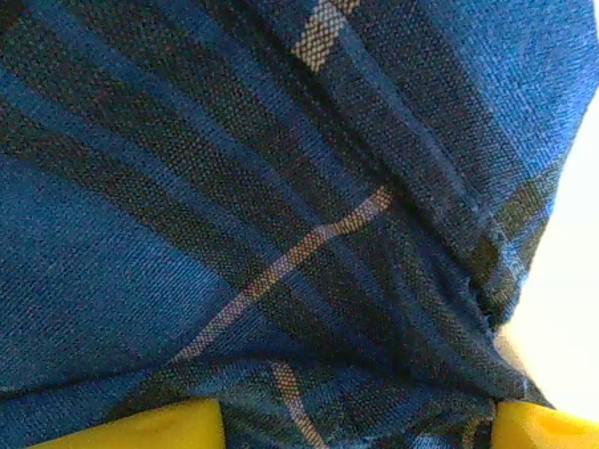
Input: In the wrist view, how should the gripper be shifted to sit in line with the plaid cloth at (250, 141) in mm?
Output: left: 16 millimeters, up: 51 millimeters
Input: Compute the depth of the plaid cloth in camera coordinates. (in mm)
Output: 75 millimeters
